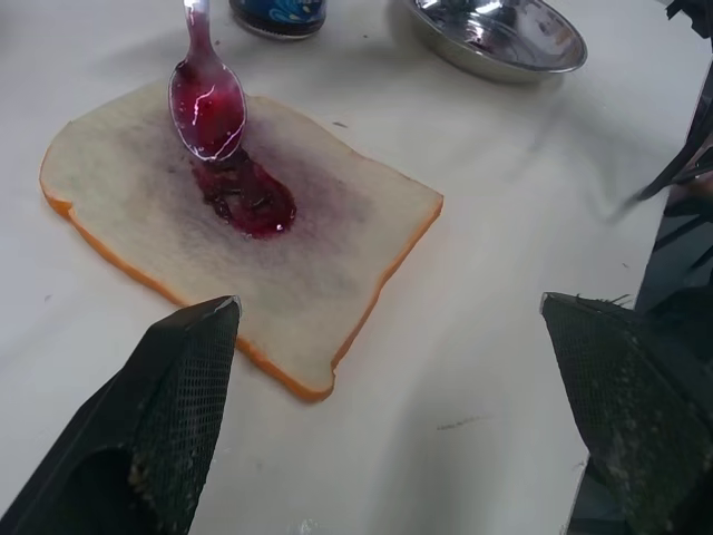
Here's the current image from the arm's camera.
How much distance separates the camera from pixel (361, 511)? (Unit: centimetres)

11.9 cm

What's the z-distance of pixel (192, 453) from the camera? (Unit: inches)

2.8 in

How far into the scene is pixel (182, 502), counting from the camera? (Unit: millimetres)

68 mm

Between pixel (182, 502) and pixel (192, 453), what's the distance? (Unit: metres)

0.007 m

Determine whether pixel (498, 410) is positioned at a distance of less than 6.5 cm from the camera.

nope

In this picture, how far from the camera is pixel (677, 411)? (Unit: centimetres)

6.0 cm

